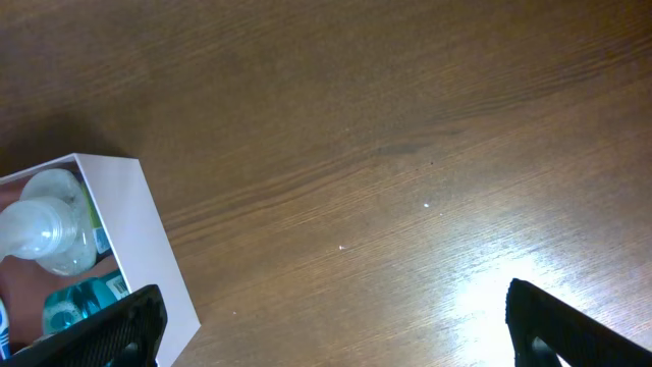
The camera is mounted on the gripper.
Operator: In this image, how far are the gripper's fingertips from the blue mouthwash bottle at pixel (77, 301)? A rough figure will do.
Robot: ~233 millimeters
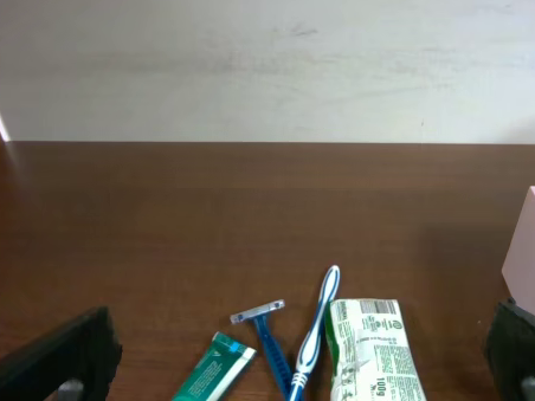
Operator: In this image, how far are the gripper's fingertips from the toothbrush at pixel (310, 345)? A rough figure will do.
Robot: ~200 millimeters
